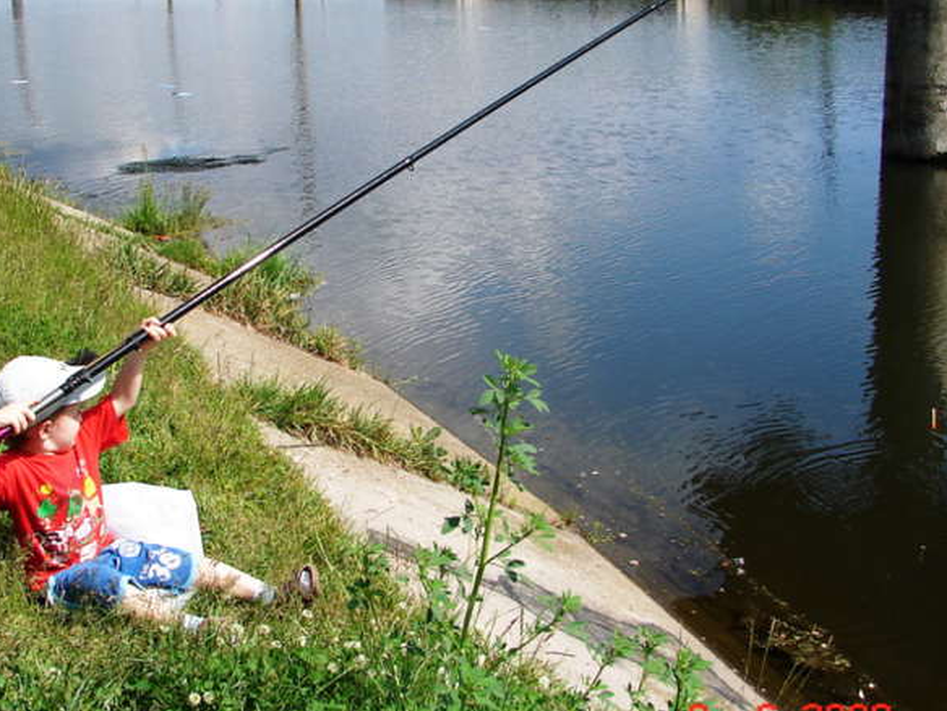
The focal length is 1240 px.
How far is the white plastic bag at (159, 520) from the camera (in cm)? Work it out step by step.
Opposite edges: (104, 509), (199, 525)
Physical span ≈ 31.2 cm
Span in pixels = sqrt((199 - 104)^2 + (525 - 509)^2) = 96 px
Distance from the camera = focal length * physical span / span in pixels = 1240 * 31.2 / 96 = 403.0 cm
